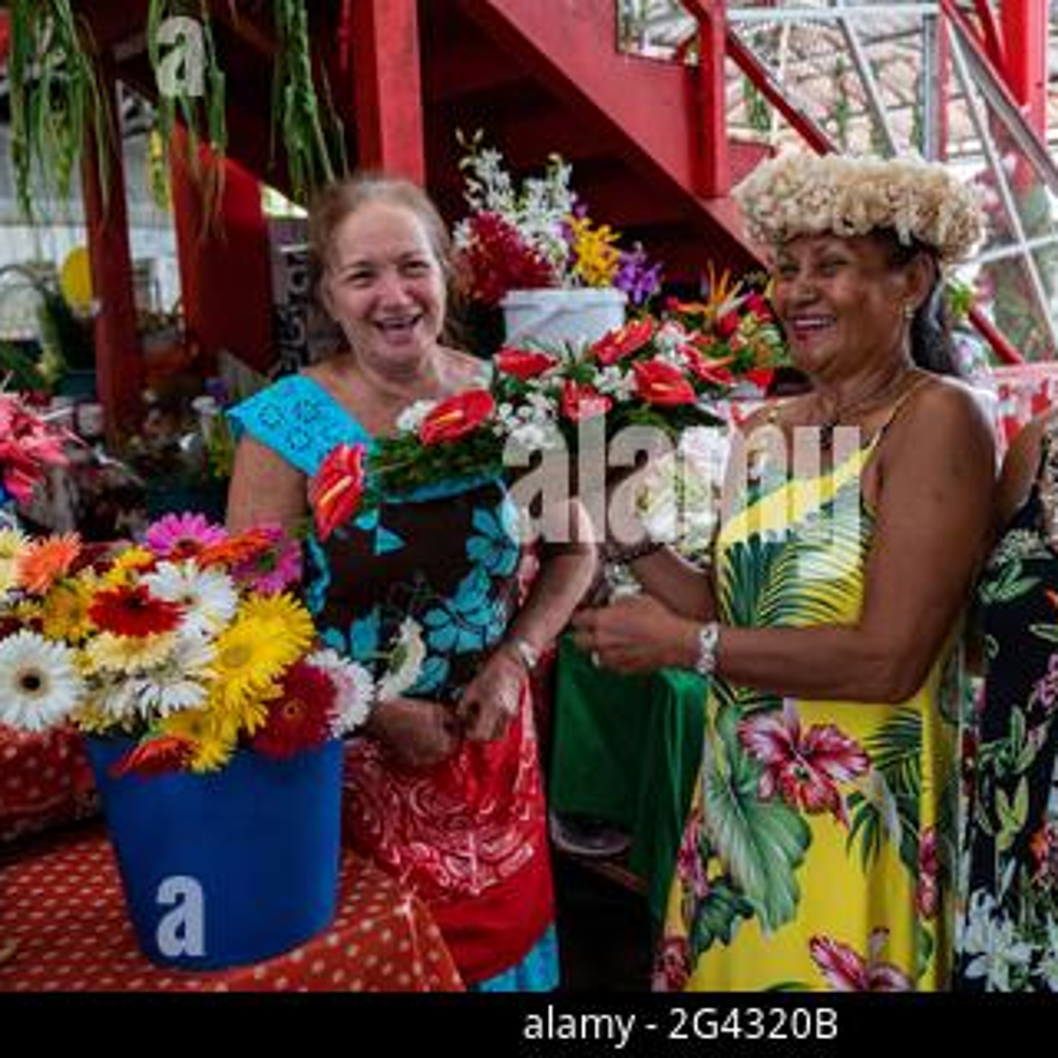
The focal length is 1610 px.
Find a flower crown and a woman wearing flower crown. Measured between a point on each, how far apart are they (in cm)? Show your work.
Flower crown: at (861, 203), depth ≈ 186.4 cm
Woman wearing flower crown: at (828, 606), depth ≈ 188.6 cm
Gap across the image ≈ 46.9 cm
Depth gap = 188.6 − 186.4 = 2.2 cm
Straight-line distance = √(gap across the image² + depth gap²) = √(46.9² + 2.2²) = 47.0 cm
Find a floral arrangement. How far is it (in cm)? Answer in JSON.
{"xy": [530, 414], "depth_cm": 177.2}
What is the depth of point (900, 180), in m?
1.877
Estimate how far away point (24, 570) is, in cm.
149.4
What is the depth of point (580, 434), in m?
1.812
